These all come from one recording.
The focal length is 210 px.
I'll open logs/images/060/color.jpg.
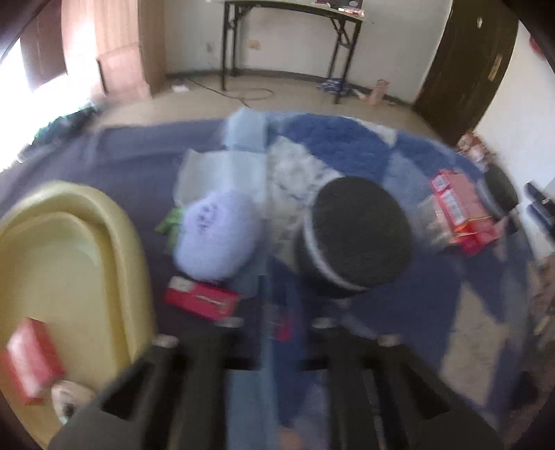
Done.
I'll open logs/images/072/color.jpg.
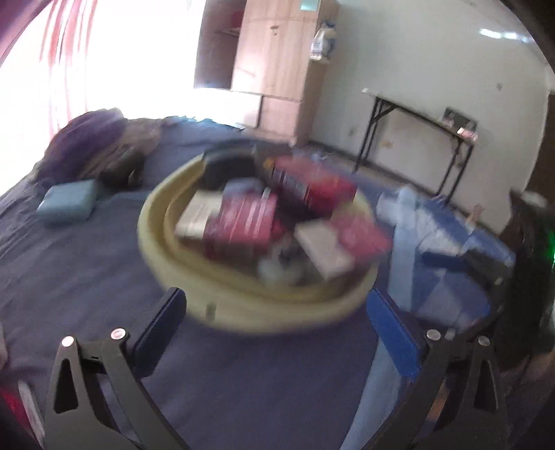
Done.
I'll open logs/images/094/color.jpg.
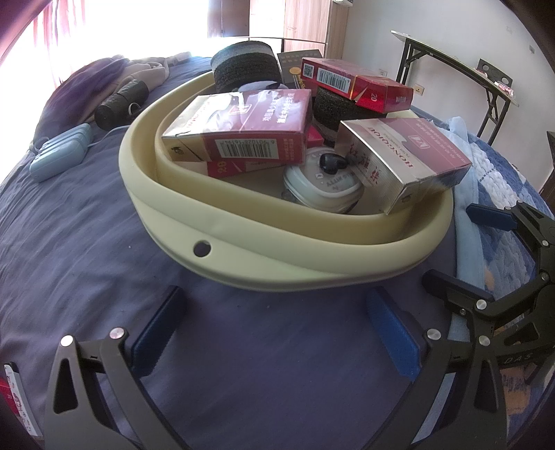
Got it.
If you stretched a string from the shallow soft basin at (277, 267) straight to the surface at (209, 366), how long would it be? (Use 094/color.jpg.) 0.071 metres
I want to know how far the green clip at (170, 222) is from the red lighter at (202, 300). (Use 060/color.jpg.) 0.061 metres
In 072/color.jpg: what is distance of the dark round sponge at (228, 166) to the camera 0.226 metres
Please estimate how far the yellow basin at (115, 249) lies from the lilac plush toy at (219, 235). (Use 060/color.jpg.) 0.063 metres
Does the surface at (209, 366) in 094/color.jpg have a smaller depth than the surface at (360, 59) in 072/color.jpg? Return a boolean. true
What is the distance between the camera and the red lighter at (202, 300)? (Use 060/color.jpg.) 0.108 metres
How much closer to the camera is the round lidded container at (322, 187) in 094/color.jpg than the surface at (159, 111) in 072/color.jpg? 1.390 metres
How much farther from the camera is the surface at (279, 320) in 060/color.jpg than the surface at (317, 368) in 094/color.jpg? 0.024 metres
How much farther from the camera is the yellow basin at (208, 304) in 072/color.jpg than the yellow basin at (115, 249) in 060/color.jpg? 0.039 metres
